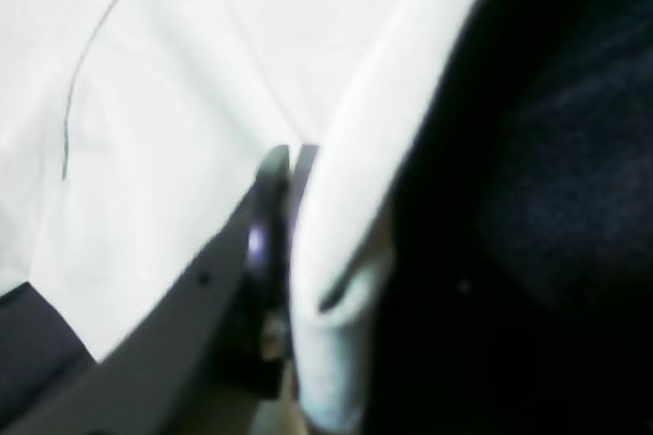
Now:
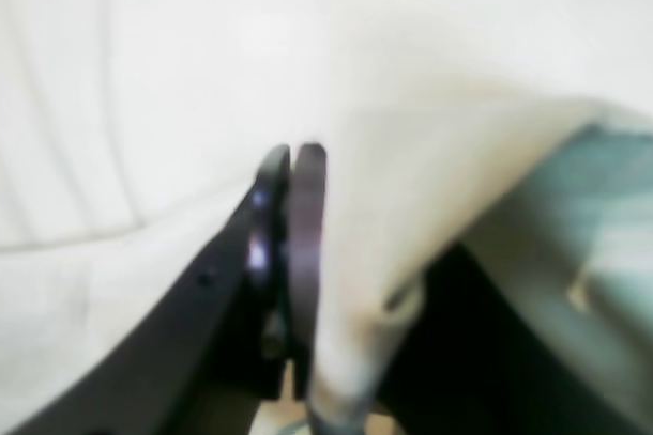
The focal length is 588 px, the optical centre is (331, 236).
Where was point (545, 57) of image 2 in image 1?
out of view
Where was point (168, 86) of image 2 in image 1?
out of view
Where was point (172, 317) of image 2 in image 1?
on the gripper
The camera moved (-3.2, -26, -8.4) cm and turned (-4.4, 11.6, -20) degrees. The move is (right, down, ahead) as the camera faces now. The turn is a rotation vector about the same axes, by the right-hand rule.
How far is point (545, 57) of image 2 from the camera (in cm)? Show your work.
In image 1: out of view, so can't triangulate
Estimated depth ≈ 15.8 cm
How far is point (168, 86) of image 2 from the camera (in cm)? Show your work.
In image 1: out of view, so can't triangulate
Estimated depth ≈ 21.0 cm
